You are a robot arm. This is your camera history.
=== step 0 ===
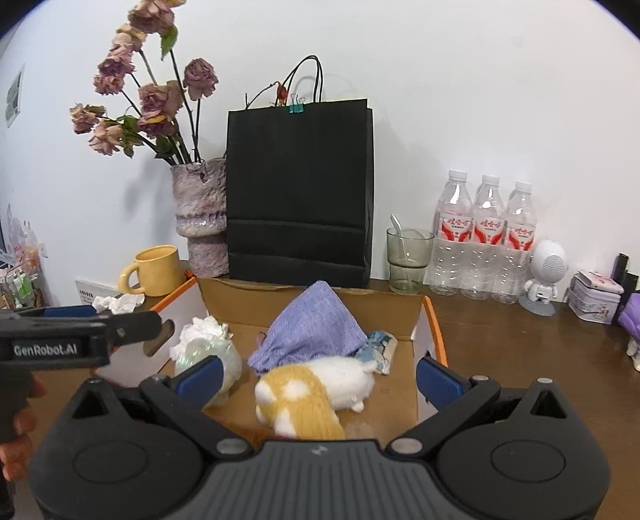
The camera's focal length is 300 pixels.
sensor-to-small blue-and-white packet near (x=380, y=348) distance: 35 cm
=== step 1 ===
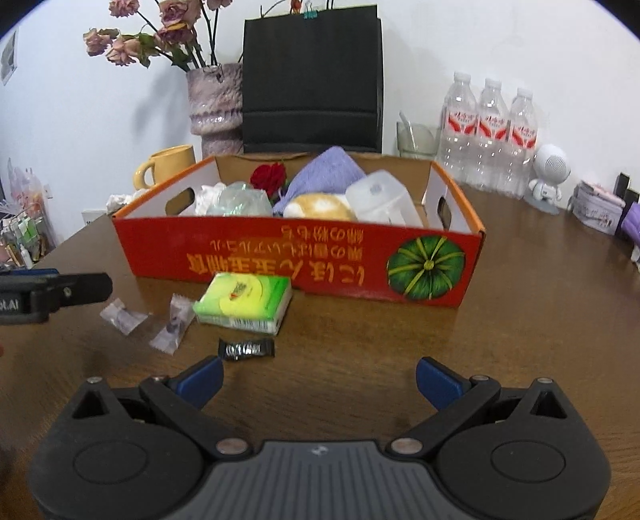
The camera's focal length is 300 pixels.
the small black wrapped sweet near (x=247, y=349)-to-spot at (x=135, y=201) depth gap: 7 cm
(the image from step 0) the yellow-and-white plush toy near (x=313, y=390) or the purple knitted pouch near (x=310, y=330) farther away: the purple knitted pouch
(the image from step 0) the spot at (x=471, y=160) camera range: 45 cm
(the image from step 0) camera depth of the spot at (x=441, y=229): 48 cm
